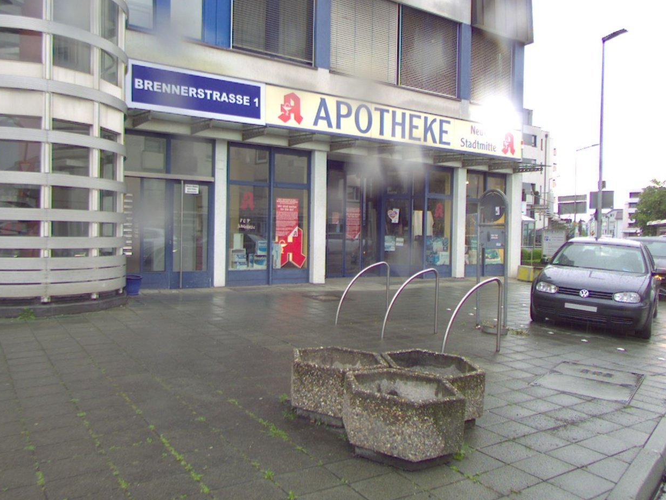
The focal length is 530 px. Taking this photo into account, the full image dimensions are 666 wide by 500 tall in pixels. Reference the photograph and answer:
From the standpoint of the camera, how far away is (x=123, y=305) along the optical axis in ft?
26.9

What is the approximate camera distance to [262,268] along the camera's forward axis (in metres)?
11.9

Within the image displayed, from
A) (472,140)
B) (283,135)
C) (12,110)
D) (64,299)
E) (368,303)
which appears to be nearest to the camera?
(12,110)

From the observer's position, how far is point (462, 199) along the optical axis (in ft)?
50.9

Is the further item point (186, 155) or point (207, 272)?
point (186, 155)

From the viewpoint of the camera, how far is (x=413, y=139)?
555 inches

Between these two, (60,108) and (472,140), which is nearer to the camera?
(60,108)

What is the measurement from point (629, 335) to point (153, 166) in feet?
31.5

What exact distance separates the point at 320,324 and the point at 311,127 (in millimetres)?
5781

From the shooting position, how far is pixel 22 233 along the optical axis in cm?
801

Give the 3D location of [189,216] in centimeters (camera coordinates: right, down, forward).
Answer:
(-339, -77, 1233)

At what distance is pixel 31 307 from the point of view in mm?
6981

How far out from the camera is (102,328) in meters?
6.43

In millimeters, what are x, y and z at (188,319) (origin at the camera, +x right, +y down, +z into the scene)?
(-2062, 946, 7495)

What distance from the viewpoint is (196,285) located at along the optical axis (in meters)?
10.9

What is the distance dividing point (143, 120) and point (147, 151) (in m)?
2.33

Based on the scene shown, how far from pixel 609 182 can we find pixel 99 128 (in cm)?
1784

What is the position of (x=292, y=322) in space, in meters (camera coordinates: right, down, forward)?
(-0.59, 1.00, 7.63)

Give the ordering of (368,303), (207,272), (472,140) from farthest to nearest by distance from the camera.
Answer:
(472,140) → (207,272) → (368,303)

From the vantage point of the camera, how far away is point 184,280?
35.3ft

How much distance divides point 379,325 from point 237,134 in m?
5.50

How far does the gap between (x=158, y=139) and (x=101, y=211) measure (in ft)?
13.3

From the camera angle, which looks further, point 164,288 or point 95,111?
point 164,288
